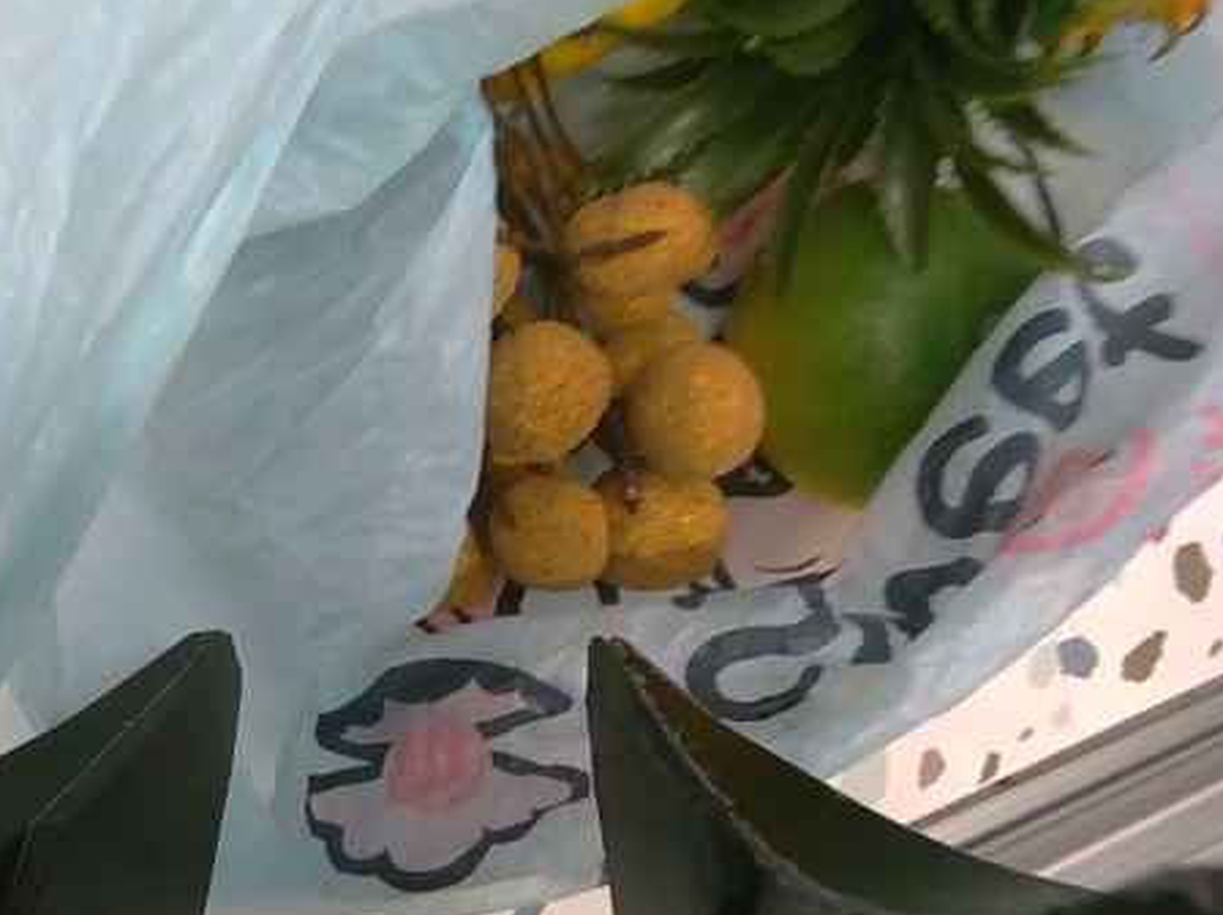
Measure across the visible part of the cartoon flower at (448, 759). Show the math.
True size ≈ 4.2 cm
Edge pixels: (325, 844), (552, 689)
Size in the image = √((552 - 325)² + (844 - 689)²) = 275 px
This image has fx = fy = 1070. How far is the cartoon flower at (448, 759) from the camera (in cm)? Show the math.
Depth = focal length × true size / size in the image = 1070 × 4.2 / 275 = 16.3 cm
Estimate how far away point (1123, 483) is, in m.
0.18
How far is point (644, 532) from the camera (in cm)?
19.3
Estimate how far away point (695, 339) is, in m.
0.18
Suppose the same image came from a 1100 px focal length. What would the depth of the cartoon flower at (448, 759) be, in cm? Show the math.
Depth = focal length × true size / size in the image = 1100 × 4.2 / 275 = 16.8 cm
